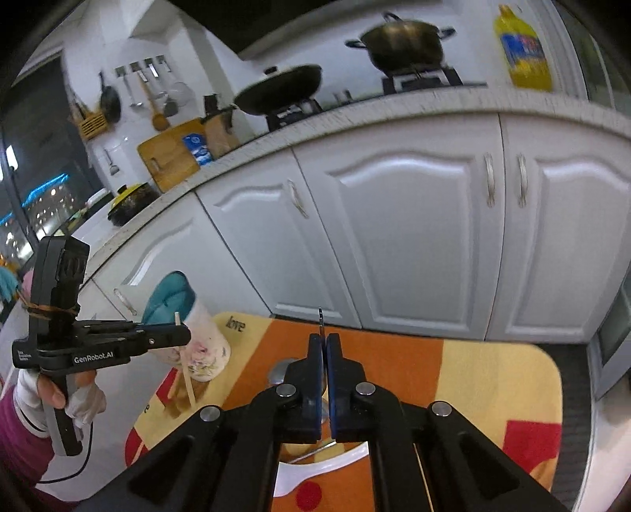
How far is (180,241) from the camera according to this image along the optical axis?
72.2 centimetres

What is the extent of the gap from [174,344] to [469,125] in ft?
1.709

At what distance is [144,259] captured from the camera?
0.613 meters

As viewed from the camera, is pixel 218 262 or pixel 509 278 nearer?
pixel 509 278

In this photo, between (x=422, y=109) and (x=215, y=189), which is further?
(x=215, y=189)

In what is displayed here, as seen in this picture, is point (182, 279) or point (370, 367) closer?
point (370, 367)

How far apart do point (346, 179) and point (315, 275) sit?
0.360 meters

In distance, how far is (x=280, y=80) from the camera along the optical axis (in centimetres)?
52.9

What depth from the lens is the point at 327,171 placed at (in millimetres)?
504

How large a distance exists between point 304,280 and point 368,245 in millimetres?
303

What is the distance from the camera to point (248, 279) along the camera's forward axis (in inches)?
39.57

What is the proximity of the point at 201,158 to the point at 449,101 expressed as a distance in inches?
41.49

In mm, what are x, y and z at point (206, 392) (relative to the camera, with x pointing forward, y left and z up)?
(316, 170, -174)

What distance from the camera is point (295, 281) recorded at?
0.862 m

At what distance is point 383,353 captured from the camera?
10.81 inches

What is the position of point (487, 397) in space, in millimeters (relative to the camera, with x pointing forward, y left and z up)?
(180, -171, -119)

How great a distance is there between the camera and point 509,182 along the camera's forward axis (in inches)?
12.81
